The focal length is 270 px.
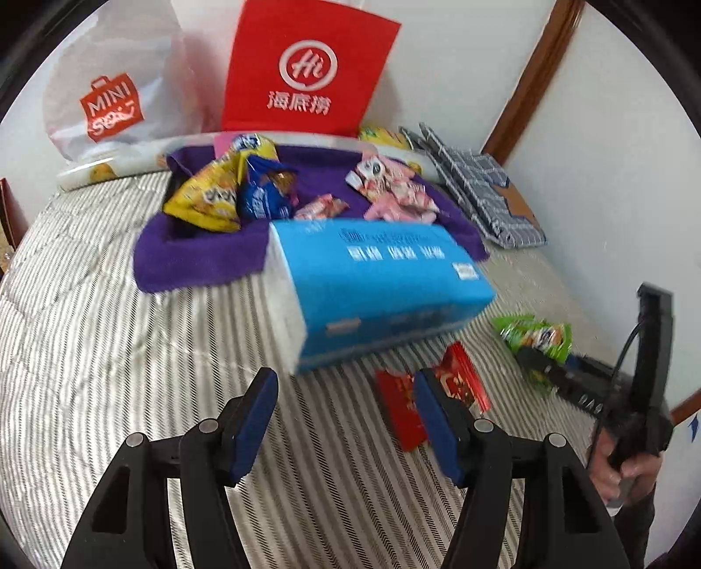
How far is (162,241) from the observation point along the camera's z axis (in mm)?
151

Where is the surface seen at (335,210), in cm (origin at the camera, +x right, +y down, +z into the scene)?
(-1.1, -9.7, 27.0)

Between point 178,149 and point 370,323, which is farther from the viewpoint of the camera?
point 178,149

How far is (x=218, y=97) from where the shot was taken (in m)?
0.330

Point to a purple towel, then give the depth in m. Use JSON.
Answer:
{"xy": [198, 257], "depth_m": 0.164}

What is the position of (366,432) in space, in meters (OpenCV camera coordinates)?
(0.013, 0.079, 0.151)

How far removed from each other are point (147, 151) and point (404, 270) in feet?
1.132

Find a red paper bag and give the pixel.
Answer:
[307,71]

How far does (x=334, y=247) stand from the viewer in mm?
156

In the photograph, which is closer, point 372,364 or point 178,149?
point 372,364

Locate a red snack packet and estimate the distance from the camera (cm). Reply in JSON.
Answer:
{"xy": [401, 411], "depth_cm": 15.6}

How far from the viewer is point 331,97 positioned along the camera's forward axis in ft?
1.060

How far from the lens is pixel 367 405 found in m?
0.162

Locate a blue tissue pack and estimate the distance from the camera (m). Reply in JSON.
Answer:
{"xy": [377, 279], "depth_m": 0.150}

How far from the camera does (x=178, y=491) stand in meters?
0.096

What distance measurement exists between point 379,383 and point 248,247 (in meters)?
0.129

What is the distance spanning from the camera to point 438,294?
0.531 feet

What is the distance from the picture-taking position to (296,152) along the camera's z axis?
0.320 m

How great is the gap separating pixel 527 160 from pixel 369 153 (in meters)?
0.518

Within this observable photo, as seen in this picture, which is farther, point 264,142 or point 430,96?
point 430,96

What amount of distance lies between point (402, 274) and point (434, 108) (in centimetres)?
57.5

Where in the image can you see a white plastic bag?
(110, 87)
